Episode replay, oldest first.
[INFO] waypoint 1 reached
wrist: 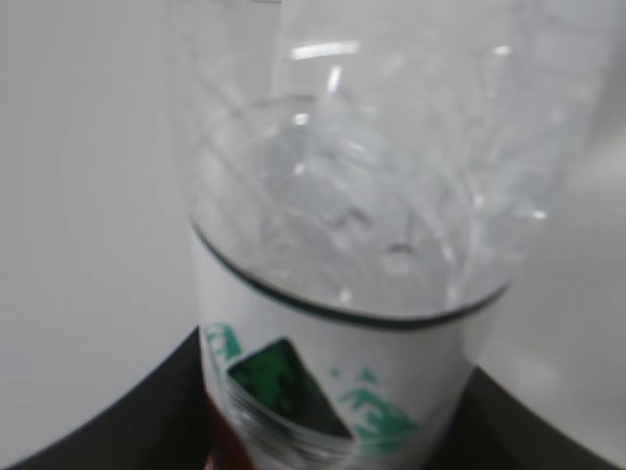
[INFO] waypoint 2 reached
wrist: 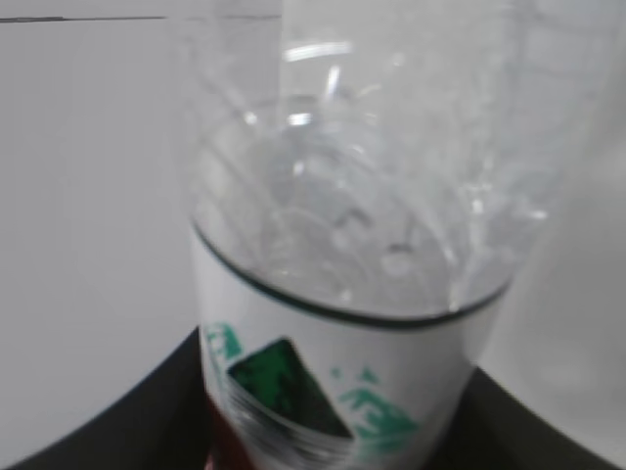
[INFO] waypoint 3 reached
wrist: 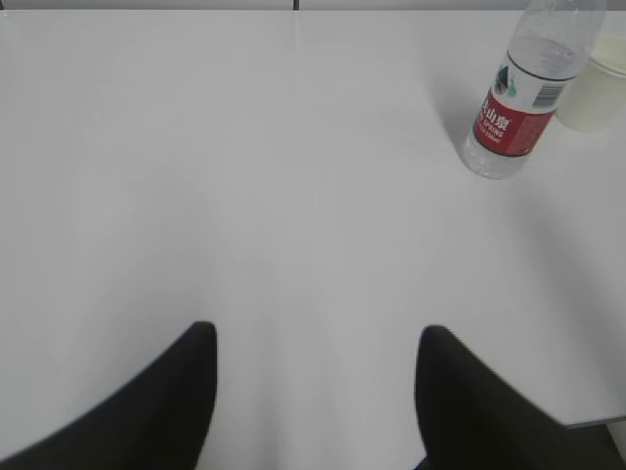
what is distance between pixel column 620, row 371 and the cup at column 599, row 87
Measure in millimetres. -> 284 mm
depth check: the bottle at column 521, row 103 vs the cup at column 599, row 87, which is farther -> the cup
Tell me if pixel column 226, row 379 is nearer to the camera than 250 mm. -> no
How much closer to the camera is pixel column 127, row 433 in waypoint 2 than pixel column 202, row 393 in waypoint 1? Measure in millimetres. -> 23 mm
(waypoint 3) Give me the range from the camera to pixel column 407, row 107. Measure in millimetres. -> 563 mm
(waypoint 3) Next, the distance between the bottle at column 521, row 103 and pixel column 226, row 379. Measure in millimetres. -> 325 mm
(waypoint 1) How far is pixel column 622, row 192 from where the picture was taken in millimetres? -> 187 mm
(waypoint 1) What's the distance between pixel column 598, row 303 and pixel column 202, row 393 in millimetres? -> 174 mm
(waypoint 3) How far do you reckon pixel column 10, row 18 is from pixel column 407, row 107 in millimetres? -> 498 mm
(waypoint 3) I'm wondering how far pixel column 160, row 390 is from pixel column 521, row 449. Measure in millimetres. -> 59 mm
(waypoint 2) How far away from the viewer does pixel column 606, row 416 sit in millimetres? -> 216 mm
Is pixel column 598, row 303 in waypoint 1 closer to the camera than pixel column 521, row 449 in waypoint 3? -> no
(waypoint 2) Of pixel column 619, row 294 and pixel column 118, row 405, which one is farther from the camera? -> pixel column 619, row 294
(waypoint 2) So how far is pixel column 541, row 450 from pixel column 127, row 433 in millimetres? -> 61 mm
